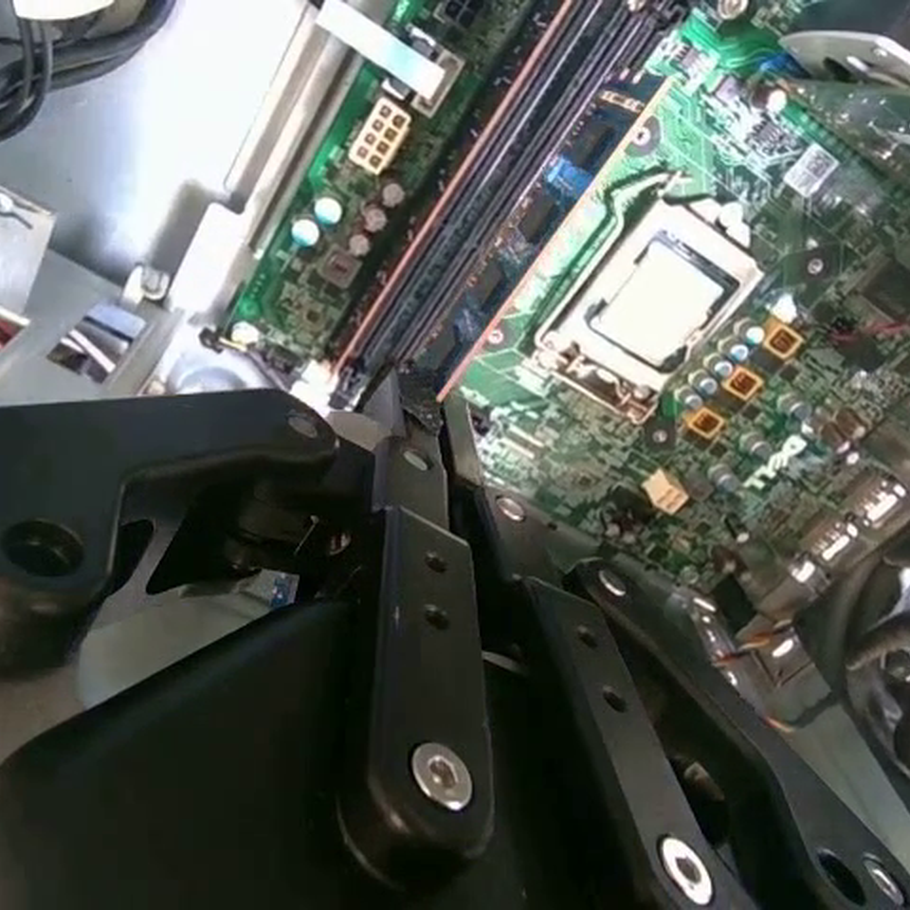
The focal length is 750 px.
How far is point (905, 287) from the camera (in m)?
0.245
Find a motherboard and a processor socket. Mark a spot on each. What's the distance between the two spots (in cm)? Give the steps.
Motherboard: pixel (713, 332), depth ≈ 24.9 cm
Processor socket: pixel (675, 279), depth ≈ 24.1 cm
Offset across the image ≈ 2.2 cm
Depth offset = 24.9 - 24.1 = 0.8 cm
Straight-line distance = √(offset across the image² + depth offset²) = √(2.2² + 0.8²) = 2.3 cm
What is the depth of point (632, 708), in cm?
8.2
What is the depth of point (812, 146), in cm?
22.4
